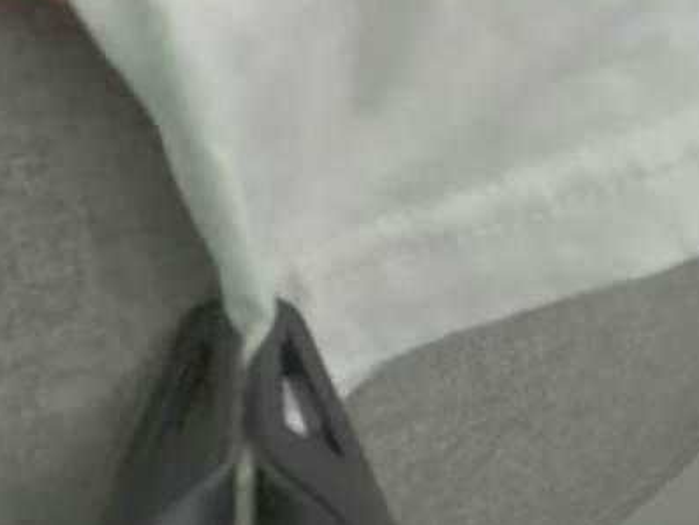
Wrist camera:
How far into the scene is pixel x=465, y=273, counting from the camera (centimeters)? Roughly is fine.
10 cm
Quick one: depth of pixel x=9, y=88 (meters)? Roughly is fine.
0.08 m
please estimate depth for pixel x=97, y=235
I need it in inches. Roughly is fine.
3 in
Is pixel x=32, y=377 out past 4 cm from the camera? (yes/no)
yes
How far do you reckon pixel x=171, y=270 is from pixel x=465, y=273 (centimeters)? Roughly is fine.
3 cm
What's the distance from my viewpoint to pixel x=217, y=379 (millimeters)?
90 mm
